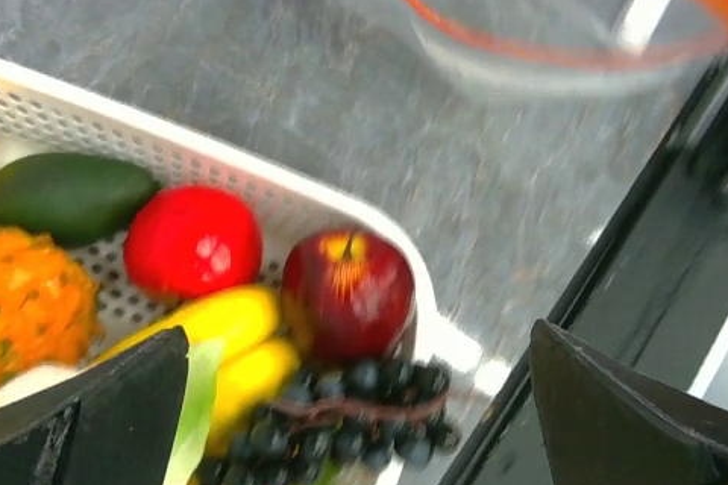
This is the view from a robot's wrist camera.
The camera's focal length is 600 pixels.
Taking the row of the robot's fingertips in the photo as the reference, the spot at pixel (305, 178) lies above it.
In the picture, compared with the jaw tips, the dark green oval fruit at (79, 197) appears higher.
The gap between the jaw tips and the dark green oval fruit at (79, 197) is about 25.6 cm.
